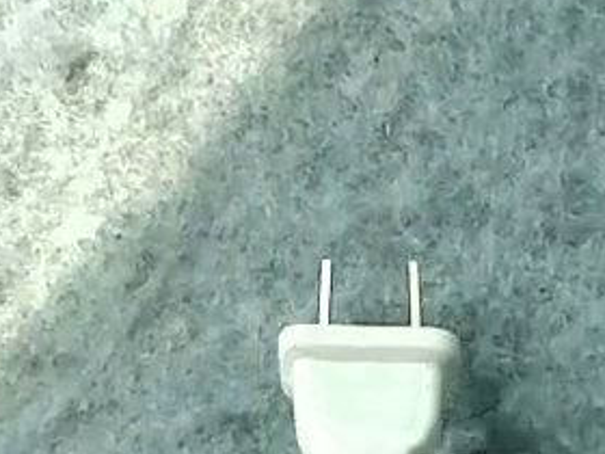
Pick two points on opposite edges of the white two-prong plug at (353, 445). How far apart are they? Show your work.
Actual size: about 1.8 cm
Edge pixels: (299, 445), (439, 445)
Size in pixels = 439 - 299 = 140 px
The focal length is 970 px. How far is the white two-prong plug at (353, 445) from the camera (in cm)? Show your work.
Distance = focal length * actual size / size in pixels = 970 * 1.8 / 140 = 12.5 cm
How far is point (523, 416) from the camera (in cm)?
14.8
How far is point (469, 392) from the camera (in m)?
0.150
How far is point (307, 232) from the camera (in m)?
0.161
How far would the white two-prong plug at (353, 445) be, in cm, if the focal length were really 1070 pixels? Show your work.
Distance = focal length * actual size / size in pixels = 1070 * 1.8 / 140 = 13.8 cm
